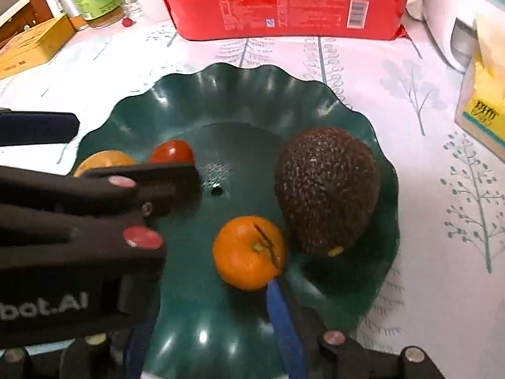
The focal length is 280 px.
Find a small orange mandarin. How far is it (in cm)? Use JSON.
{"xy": [250, 259], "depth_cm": 14.2}
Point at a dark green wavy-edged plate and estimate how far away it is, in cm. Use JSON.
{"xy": [236, 107], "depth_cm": 22.4}
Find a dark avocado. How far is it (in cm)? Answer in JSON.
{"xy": [326, 189], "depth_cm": 12.9}
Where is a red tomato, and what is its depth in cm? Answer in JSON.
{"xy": [171, 152], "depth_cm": 18.5}
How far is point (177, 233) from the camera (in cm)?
18.9
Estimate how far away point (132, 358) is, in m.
0.073
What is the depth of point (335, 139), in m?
0.134
